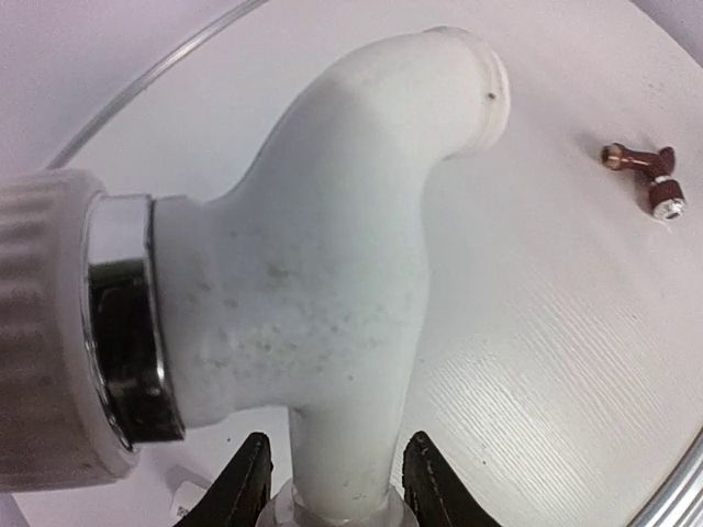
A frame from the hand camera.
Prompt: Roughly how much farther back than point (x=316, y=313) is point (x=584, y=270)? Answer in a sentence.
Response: It's 22.7 cm farther away.

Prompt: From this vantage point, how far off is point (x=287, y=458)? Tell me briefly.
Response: About 27.5 cm from the camera.

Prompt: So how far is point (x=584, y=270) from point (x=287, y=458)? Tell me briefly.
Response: About 30.4 cm.

